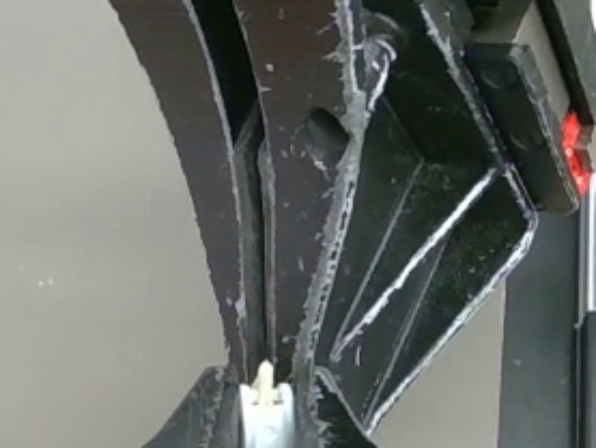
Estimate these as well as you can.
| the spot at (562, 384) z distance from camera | 41.2 centimeters |
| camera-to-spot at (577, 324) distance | 42.4 centimeters |
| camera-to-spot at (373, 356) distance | 16.4 centimeters |
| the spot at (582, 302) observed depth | 42.6 centimeters |
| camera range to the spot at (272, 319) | 14.7 centimeters |
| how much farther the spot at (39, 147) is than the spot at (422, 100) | 33.4 centimeters |
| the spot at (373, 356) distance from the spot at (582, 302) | 29.3 centimeters |
